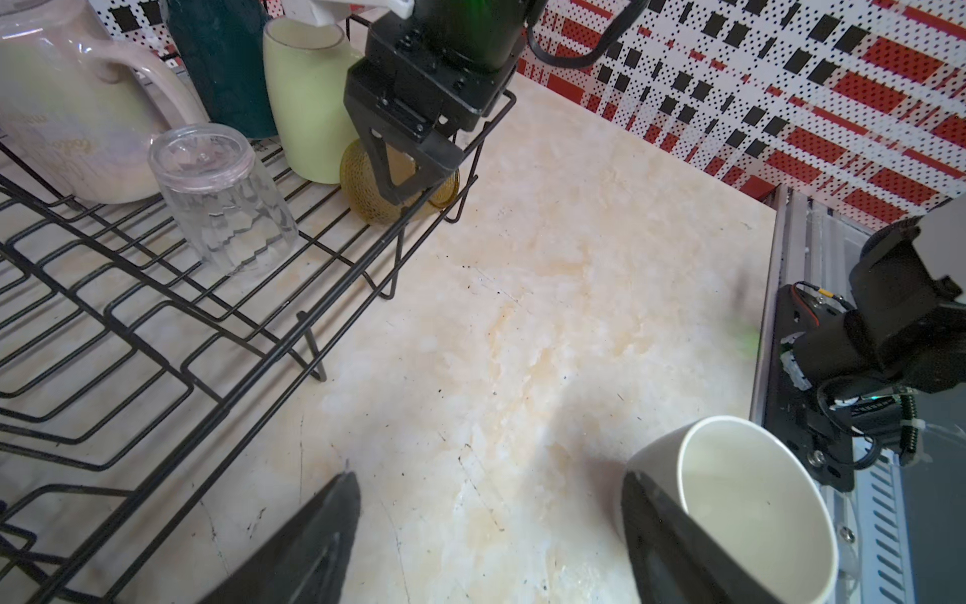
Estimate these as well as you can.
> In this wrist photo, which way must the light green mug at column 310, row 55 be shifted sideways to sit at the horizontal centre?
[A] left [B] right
B
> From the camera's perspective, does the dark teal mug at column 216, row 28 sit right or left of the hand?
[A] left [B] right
A
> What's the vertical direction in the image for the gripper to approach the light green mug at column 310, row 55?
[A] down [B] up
B
